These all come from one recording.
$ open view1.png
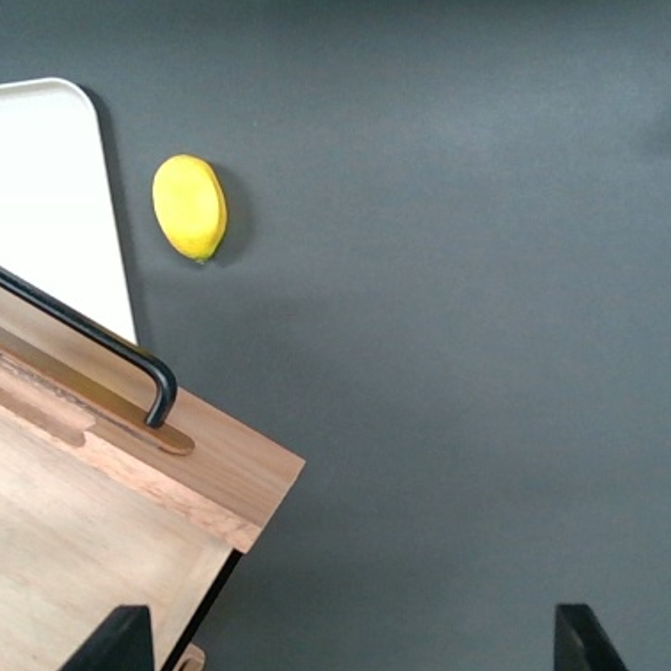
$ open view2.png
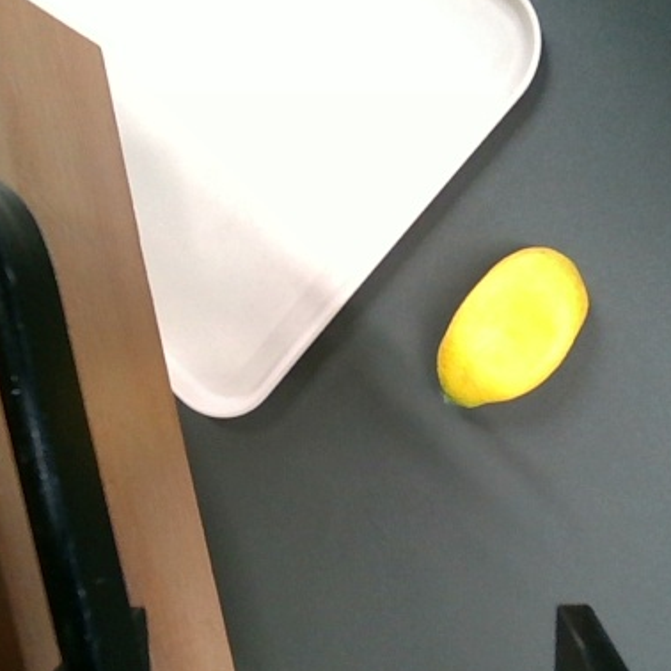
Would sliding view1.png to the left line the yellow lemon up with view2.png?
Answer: no
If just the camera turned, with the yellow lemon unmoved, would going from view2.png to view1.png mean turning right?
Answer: yes
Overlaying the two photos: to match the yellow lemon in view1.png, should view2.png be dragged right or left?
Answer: left
